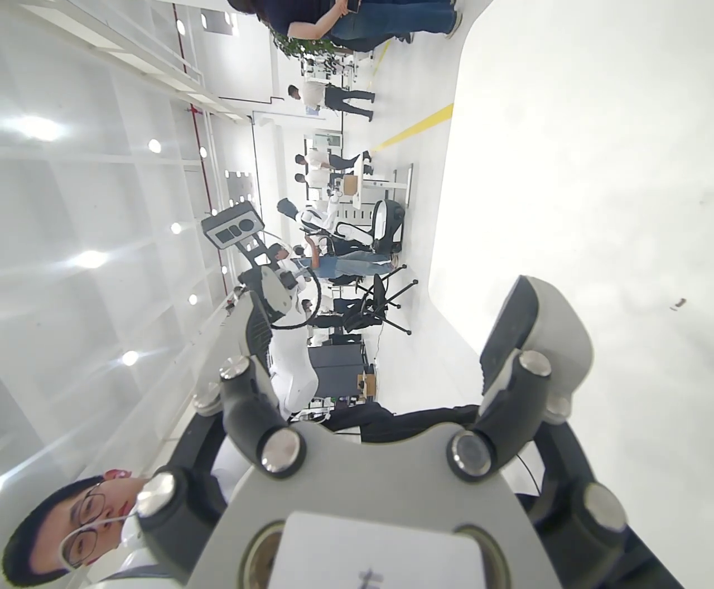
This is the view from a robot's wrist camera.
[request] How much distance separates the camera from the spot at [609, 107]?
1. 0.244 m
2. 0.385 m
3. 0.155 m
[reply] 1. 0.244 m
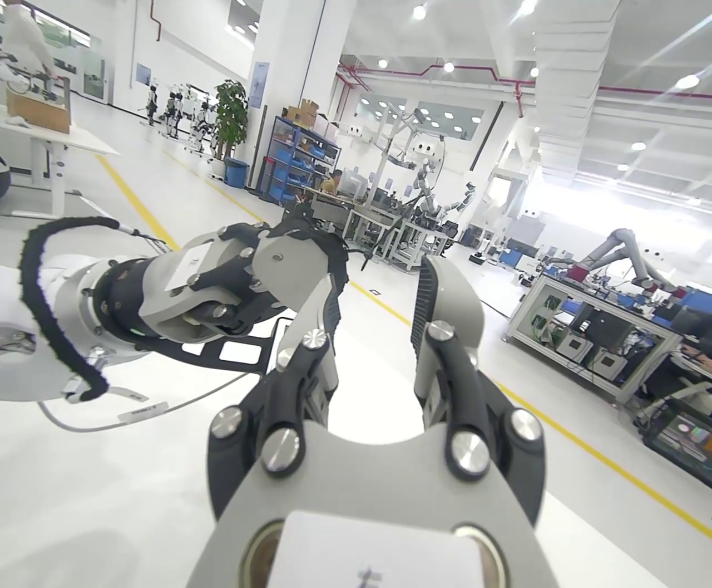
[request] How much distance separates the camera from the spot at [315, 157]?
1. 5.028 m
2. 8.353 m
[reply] 1. 5.028 m
